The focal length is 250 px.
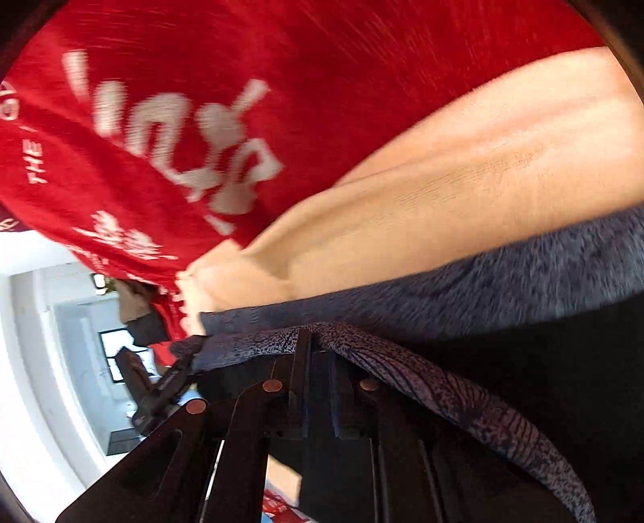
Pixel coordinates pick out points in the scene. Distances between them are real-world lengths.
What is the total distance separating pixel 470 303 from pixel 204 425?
0.113m

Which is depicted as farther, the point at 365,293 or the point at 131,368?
the point at 131,368

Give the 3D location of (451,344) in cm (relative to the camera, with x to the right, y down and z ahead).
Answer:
(6.2, 3.3, 10.1)

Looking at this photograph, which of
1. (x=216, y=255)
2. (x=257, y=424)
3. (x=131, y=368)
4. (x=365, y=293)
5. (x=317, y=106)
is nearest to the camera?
(x=257, y=424)

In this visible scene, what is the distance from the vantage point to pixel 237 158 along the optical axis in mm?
130

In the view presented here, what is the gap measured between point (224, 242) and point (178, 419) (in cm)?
29.8

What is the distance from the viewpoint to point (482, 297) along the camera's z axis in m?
0.090

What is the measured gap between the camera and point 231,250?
32.5 centimetres

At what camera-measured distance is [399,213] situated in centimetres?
12.5

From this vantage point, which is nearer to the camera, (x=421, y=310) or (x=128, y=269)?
(x=421, y=310)

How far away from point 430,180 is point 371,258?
0.059 meters

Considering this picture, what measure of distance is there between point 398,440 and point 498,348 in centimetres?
6.5

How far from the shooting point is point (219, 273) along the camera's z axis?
1.241 ft

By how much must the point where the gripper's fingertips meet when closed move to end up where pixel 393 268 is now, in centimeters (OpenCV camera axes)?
(4.2, -4.0, 0.7)

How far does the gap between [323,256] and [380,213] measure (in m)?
0.057

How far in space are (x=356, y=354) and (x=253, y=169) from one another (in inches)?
4.71

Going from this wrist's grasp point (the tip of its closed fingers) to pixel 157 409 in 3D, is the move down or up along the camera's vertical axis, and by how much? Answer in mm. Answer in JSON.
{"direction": "down", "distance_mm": 139}

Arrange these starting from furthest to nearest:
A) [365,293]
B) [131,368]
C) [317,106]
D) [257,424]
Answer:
[131,368] > [365,293] > [317,106] > [257,424]

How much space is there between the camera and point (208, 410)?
0.221 ft

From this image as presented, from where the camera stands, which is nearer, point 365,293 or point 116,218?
point 365,293

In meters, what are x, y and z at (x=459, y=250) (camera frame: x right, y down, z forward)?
(0.068, -0.011, 0.105)

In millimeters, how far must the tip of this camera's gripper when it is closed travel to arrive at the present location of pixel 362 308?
33

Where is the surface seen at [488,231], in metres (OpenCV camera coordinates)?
(0.076, -0.019, 0.091)

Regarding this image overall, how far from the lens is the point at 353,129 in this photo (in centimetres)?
10.5

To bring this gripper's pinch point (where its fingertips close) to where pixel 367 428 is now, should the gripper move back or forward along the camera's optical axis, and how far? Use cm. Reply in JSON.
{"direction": "back", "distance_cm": 6.3}

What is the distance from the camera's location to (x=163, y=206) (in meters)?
0.244

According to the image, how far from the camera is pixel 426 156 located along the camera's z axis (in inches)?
4.01
